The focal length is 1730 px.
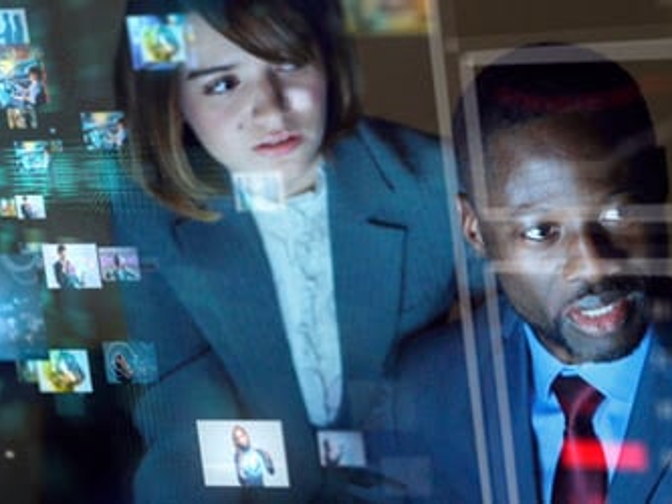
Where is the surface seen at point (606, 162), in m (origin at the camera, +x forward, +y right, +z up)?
(1.04, 0.16, 0.05)

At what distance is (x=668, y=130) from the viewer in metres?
1.01

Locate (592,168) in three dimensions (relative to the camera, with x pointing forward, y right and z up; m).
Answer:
(1.04, 0.15, 0.05)

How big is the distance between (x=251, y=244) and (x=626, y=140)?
0.27m

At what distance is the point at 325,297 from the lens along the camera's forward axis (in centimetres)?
114

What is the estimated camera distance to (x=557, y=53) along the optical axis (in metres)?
1.03

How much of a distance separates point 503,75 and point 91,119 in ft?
0.96

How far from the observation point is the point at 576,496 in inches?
43.4

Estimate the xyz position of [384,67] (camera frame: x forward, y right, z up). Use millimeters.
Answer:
(1079, 30, 115)

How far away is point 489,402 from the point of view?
3.64 feet

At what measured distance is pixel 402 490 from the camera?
1.15m

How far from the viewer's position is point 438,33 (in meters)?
1.06

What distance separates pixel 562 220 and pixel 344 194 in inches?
5.8

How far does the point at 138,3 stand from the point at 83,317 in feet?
0.74

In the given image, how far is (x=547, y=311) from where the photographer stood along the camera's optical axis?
107 cm

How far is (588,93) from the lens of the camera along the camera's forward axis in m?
1.03

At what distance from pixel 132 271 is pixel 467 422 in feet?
0.83

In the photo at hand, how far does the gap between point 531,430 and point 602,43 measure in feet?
0.83
